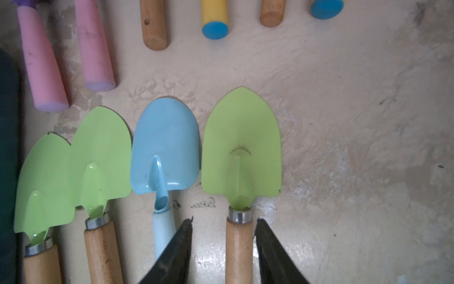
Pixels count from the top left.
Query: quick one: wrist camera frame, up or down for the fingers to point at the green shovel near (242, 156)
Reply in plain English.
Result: Judging by the wrist camera, the tool tip reaches alignment with the green shovel near (242, 156) by moving up.
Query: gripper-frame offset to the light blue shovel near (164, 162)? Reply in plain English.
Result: Seen from the gripper's frame, the fingertips reach the light blue shovel near (164, 162) by moving 5.4cm to the left, 0.8cm up and 5.6cm forward.
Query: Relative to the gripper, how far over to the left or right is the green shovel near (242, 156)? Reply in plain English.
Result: For the fingers to line up with the green shovel near (242, 156), the hand should shift 1.4cm to the right.
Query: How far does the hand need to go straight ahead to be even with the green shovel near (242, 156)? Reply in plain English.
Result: The axial distance from the jaws to the green shovel near (242, 156) is 5.7cm.
